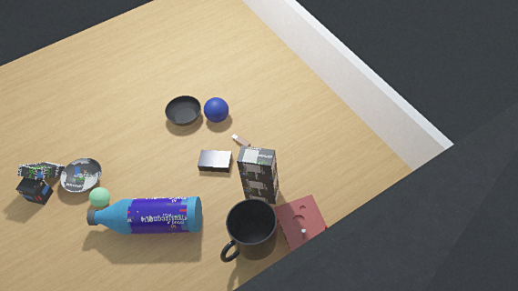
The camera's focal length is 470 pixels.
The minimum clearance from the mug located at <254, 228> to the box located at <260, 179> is 4 centimeters.
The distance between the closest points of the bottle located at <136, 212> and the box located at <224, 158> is 8 centimeters.
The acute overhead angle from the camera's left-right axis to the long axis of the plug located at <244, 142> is 39°.
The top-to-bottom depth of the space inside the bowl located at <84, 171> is 2 centimeters.
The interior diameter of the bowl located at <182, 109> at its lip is 8 centimeters.
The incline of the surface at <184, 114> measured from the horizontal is 1°.
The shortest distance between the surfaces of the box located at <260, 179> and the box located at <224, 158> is 5 centimeters.
